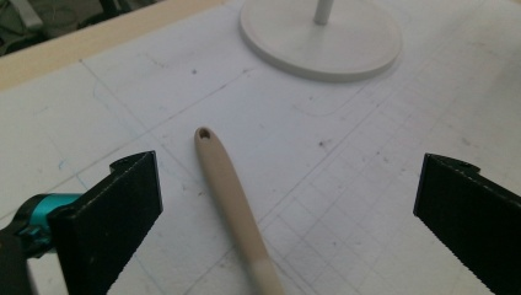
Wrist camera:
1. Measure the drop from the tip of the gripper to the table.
9.7 centimetres
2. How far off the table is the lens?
19.3 centimetres
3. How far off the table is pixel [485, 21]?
0.0 centimetres
